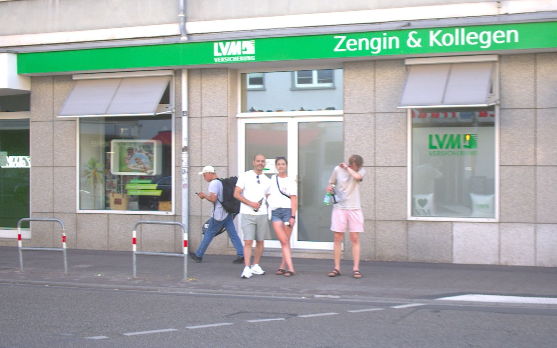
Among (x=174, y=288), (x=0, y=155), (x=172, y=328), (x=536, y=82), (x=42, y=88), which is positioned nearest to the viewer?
(x=172, y=328)

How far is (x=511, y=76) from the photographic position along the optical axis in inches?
602

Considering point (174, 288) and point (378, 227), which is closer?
point (174, 288)

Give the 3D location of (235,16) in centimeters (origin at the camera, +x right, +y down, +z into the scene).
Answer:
(-72, -268, 1741)

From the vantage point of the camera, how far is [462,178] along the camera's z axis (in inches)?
615

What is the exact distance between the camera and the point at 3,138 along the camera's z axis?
20067mm

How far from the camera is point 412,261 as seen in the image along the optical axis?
15952 millimetres

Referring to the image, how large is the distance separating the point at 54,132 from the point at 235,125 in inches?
156

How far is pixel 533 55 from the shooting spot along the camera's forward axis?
14.7m

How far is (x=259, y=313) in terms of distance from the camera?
11.5 meters

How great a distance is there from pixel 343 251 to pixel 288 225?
914mm

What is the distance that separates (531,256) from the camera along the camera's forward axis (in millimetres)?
15155

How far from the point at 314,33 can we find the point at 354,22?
0.72 metres

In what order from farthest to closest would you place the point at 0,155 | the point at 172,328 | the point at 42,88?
the point at 0,155 > the point at 42,88 > the point at 172,328

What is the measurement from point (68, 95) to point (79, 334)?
32.4ft

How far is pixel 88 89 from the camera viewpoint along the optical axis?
18612 millimetres

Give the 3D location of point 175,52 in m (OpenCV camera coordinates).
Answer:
(-1.77, -2.05, 17.41)

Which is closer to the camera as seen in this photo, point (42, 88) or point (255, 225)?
point (255, 225)

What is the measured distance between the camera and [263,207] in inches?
575

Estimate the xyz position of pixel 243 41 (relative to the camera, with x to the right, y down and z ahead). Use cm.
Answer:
(-58, -223, 1731)

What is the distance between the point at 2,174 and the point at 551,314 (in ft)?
40.6

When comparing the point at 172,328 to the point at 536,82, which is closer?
the point at 172,328

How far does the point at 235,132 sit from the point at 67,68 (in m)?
3.51
